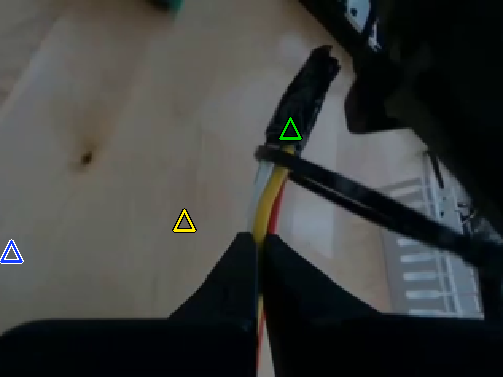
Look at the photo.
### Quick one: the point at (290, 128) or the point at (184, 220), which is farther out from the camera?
point at (184, 220)

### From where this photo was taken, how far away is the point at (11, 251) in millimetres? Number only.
116

